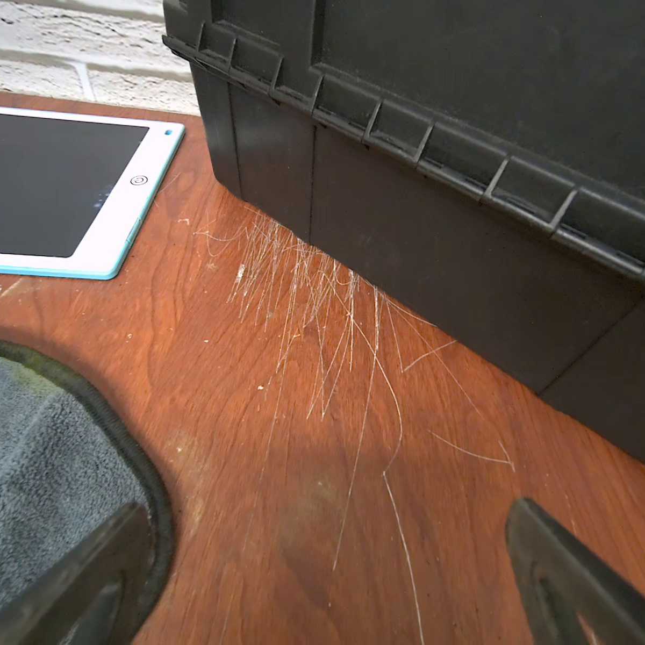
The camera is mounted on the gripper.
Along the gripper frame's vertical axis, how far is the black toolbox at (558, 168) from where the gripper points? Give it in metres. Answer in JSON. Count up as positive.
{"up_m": 0.075}
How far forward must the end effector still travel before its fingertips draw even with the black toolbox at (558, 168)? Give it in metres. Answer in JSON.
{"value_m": 0.073}
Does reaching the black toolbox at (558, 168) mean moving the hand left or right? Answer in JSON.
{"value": "right"}
